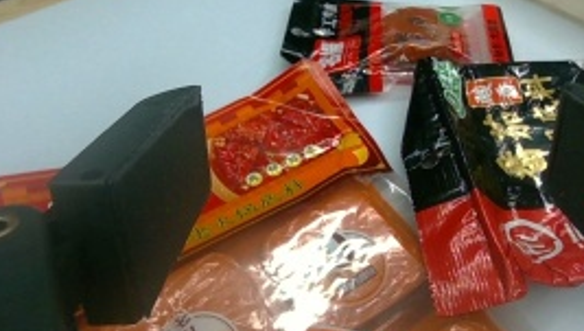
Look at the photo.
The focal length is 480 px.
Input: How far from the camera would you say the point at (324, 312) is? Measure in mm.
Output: 192 mm
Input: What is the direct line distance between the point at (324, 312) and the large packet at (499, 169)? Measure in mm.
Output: 117 mm
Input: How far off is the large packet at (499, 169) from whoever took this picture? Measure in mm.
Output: 235 mm
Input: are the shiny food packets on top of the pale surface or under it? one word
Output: on
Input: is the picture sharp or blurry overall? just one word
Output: blurry
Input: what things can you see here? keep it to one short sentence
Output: several shiny food packets in red, orange and black on a pale surface, with black gripper fingers at the edges.
